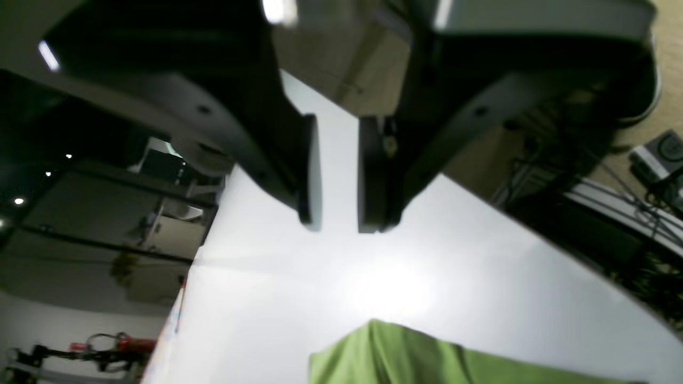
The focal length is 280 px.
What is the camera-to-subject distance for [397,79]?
5.588 feet

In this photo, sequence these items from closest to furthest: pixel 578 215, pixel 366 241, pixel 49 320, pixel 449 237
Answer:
pixel 449 237 < pixel 366 241 < pixel 578 215 < pixel 49 320

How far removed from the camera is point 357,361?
18.0 cm

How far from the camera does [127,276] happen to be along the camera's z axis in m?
3.187

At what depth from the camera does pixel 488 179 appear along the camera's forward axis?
0.980 m

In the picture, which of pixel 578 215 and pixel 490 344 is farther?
pixel 578 215

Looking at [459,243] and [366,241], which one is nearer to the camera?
[459,243]

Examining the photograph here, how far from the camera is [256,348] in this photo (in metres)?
0.338

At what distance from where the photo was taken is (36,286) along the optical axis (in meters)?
2.815

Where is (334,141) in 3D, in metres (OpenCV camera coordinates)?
(-0.009, -0.061, 0.343)

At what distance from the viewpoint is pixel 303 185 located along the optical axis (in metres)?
0.088

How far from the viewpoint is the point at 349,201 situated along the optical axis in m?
0.268

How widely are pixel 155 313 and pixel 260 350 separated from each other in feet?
12.472

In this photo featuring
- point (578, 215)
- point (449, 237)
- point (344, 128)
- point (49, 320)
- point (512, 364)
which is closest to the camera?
point (512, 364)

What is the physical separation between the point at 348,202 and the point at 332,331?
0.110 m

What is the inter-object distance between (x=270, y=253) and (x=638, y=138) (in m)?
0.875

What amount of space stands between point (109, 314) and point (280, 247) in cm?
382.8

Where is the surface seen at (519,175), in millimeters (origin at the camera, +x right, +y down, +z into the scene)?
(504, -48, 817)

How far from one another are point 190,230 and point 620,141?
3269 millimetres

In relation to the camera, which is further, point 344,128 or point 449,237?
point 344,128

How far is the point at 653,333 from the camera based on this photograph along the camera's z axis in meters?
0.086

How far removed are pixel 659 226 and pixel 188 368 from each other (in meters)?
0.976

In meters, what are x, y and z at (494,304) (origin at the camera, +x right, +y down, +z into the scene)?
(0.070, 0.051, 0.132)
